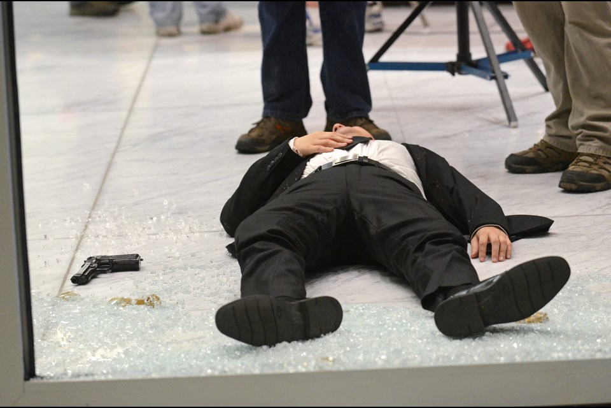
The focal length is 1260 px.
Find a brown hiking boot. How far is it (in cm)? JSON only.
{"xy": [269, 134], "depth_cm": 407.1}
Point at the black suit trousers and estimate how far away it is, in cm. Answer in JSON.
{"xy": [349, 234], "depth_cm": 291.3}
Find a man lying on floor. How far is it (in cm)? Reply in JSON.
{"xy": [379, 231], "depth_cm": 278.6}
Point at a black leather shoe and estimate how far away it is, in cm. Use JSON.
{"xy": [502, 297], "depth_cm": 246.6}
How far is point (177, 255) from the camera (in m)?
3.08
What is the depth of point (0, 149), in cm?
237.1
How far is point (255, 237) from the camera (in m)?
2.72
